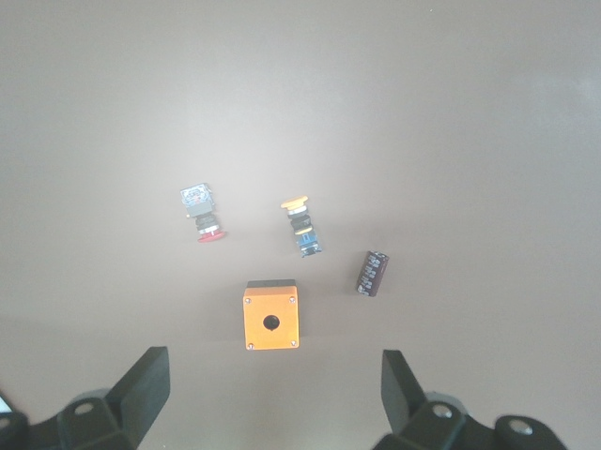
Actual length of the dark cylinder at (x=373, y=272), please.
The true length of the dark cylinder at (x=373, y=272), not its pixel size, is 6.5 centimetres.

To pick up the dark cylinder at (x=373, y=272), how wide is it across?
Measured across, the dark cylinder at (x=373, y=272) comes to 3.4 centimetres.

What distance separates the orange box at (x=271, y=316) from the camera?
The camera is separated from the orange box at (x=271, y=316) by 50.6 centimetres.

